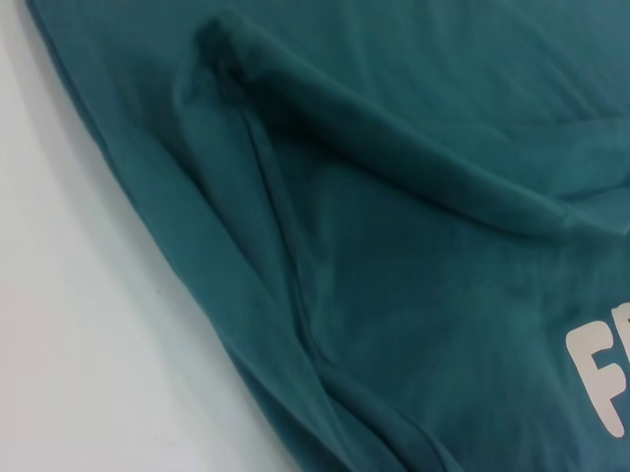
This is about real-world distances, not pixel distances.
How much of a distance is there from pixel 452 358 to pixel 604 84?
25.0cm

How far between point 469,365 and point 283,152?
111 mm

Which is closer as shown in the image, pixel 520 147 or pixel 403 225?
pixel 403 225

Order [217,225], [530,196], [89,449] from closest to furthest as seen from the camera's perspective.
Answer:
[89,449], [217,225], [530,196]

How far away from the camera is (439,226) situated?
25.9 cm

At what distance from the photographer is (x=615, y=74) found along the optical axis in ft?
1.308

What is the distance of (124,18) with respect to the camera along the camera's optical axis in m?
0.240

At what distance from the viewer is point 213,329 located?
0.201 meters

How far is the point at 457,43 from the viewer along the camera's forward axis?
0.333 metres

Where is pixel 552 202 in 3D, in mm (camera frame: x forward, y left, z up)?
(288, -116, 17)

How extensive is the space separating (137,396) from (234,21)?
0.418ft

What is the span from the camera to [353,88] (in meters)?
0.282

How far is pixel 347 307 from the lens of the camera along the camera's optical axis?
8.86 inches

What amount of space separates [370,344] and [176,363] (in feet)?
0.234

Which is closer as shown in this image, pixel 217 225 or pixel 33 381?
pixel 33 381

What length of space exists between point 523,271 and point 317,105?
0.410ft

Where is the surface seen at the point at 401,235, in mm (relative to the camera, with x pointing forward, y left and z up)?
(249, -39, 1)

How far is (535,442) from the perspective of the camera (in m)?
0.232

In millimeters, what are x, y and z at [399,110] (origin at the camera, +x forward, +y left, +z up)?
(289, -44, 62)

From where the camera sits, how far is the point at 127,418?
0.583 feet

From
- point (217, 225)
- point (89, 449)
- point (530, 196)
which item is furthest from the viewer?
point (530, 196)

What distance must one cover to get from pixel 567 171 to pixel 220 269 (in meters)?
0.210

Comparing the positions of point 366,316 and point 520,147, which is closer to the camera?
point 366,316
